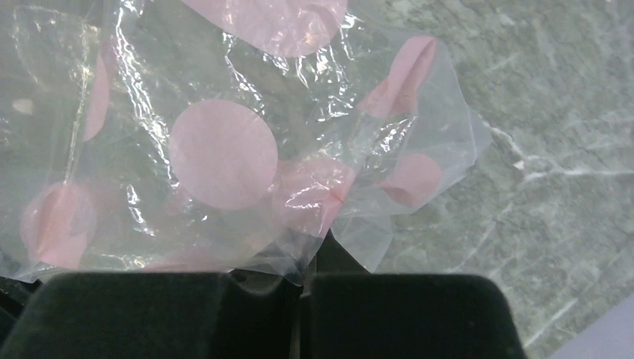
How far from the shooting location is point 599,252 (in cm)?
29.4

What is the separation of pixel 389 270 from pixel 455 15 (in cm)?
19.0

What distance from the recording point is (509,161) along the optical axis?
0.253 meters

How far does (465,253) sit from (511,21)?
0.178m

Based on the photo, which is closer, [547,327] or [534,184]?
[534,184]

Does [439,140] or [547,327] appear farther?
[547,327]

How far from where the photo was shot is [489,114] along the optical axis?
240mm

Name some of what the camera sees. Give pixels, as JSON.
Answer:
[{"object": "bag", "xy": [224, 152]}]

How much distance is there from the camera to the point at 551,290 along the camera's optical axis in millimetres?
294

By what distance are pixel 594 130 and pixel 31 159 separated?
39.7 cm

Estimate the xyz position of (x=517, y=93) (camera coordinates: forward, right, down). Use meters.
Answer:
(0.241, 0.146, -0.063)

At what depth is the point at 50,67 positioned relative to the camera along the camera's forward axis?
178mm

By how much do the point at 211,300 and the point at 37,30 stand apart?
224 millimetres

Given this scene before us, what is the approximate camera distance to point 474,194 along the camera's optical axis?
0.833 feet

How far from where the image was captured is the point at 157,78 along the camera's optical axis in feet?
0.538

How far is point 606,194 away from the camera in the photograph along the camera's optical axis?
0.280 metres

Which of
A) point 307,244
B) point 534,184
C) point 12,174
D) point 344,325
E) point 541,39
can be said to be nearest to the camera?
point 344,325

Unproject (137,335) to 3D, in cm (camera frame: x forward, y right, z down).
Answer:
(3.0, -1.7, 1.5)
